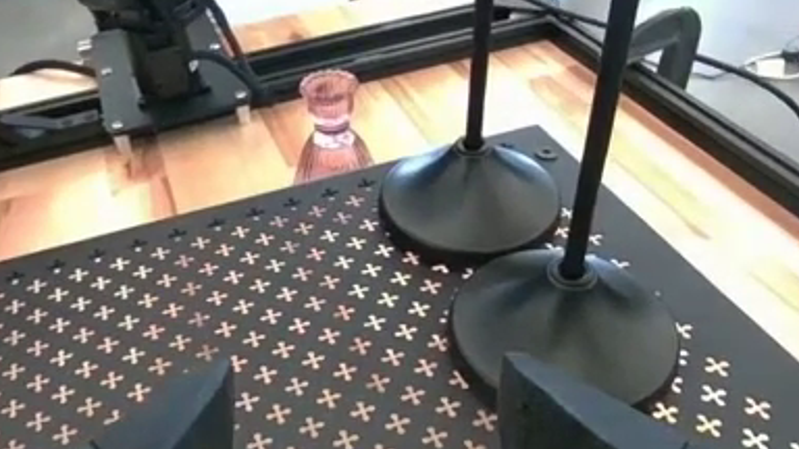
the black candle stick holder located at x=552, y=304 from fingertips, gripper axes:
6.1 centimeters right, 2.3 centimeters down, 8.4 centimeters forward
